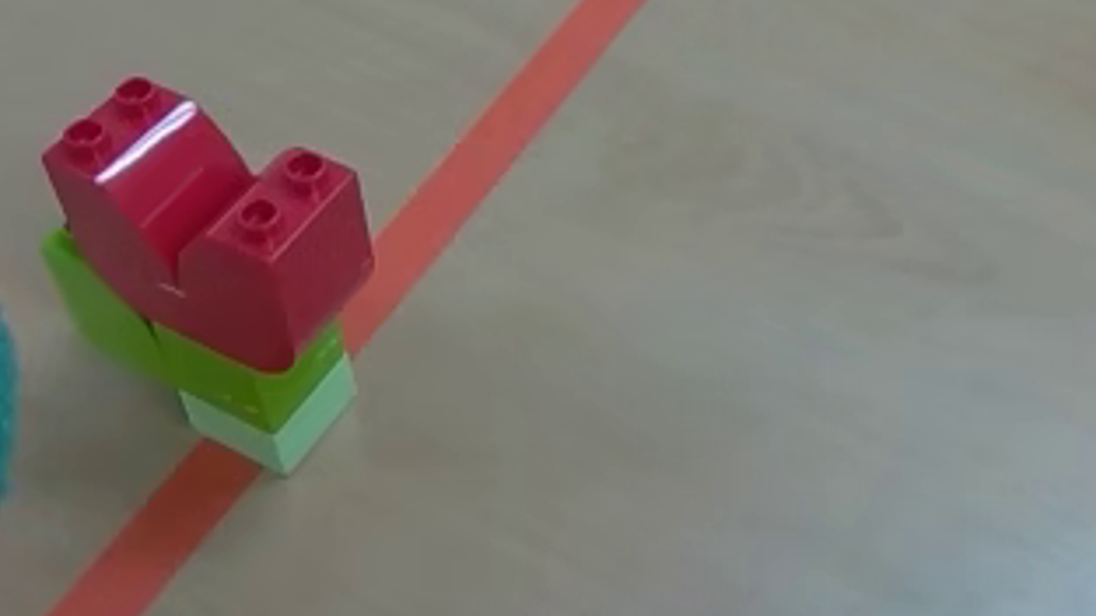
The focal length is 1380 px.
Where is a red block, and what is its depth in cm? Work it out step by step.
Location: (225, 257)
Edge pixels: (49, 147), (352, 292)
Size in the image = √((352 - 49)² + (292 - 147)²) = 336 px
True size ≈ 7.4 cm
Distance = focal length · true size / size in the image = 1380 · 7.4 / 336 = 30.4 cm
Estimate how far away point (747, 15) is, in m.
0.493
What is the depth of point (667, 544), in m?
0.360
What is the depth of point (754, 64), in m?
0.477
